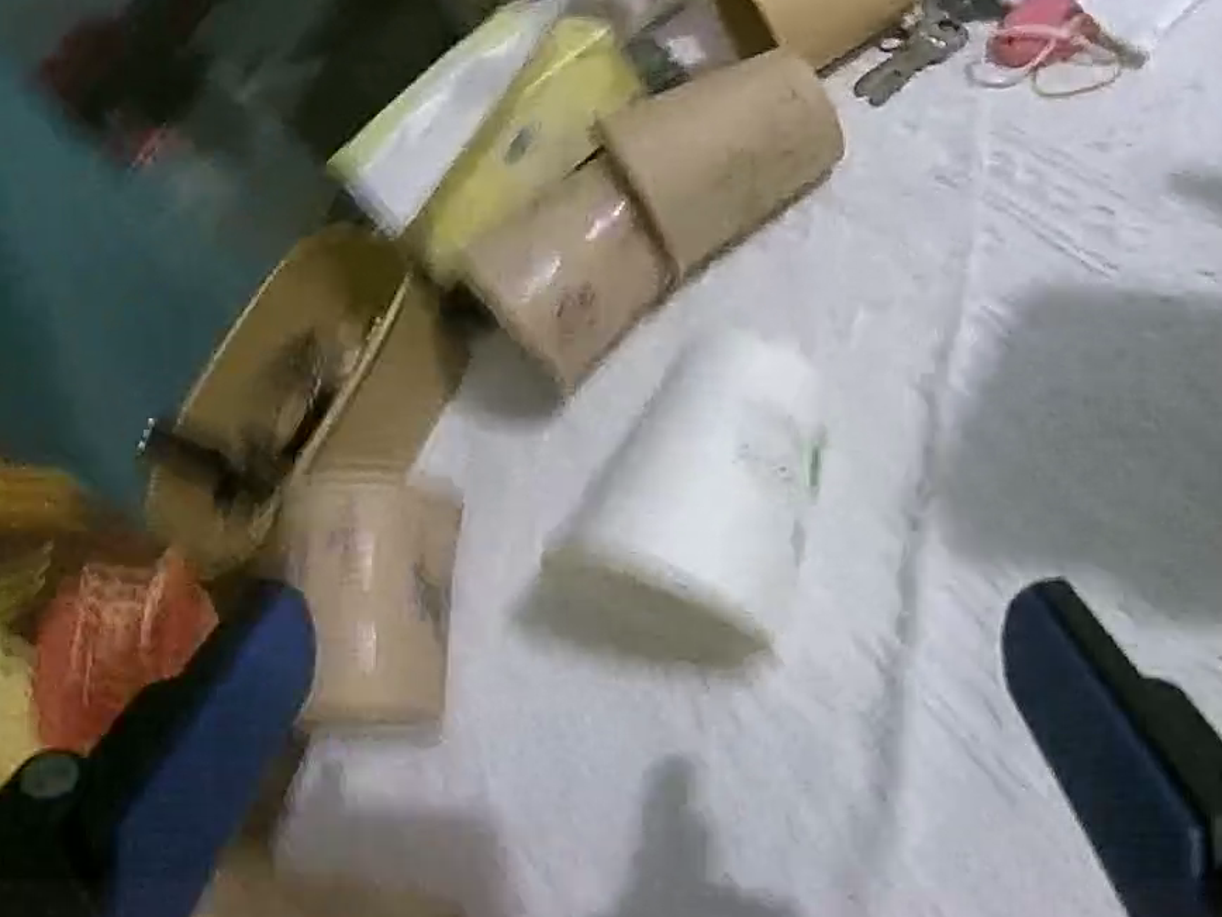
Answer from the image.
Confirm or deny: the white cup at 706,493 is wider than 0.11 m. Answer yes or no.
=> no
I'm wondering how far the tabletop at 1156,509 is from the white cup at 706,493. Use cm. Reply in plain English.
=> Measured in 3D, the distance from the white cup at 706,493 to the tabletop at 1156,509 is 13.4 cm.
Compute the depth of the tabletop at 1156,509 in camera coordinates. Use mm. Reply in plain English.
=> The camera is separated from the tabletop at 1156,509 by 220 mm.
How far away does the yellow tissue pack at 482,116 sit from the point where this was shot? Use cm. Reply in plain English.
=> The camera sees the yellow tissue pack at 482,116 at a depth of 34.2 cm.
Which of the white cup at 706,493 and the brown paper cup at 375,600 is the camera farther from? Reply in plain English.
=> From the camera's viewpoint, the farther of the white cup at 706,493 and the brown paper cup at 375,600 is the brown paper cup.
